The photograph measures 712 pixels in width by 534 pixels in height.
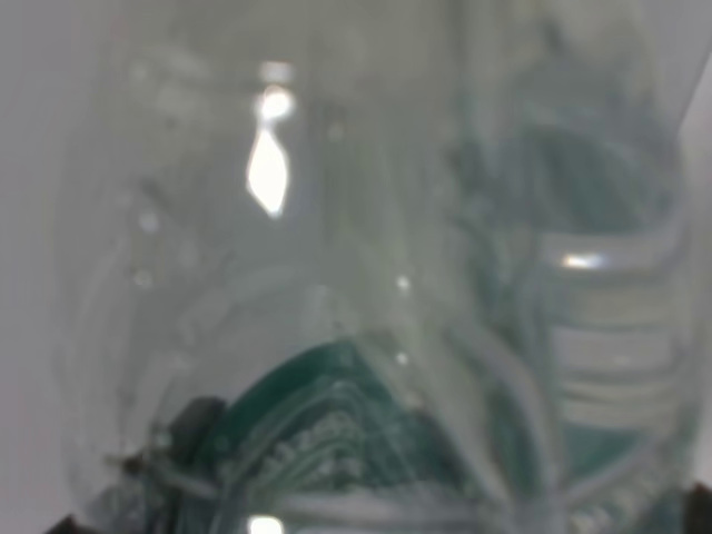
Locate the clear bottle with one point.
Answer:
(366, 288)

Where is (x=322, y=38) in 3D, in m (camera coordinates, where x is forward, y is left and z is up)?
(0.316, 0.019, 0.109)

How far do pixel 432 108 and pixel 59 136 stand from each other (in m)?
0.17

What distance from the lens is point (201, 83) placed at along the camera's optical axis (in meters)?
0.31

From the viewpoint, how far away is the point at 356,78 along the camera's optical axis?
12.42 inches

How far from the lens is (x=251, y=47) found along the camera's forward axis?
31.3cm

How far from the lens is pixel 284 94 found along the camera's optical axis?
0.31m

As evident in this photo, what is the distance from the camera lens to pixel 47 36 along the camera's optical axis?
0.951ft

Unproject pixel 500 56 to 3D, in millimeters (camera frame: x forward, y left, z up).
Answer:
(323, -66, 102)

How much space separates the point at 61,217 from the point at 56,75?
0.202ft

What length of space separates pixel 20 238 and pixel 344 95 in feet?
0.50

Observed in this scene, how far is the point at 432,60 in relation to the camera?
321mm

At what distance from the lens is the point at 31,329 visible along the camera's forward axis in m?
0.27

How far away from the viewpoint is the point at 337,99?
0.31 meters
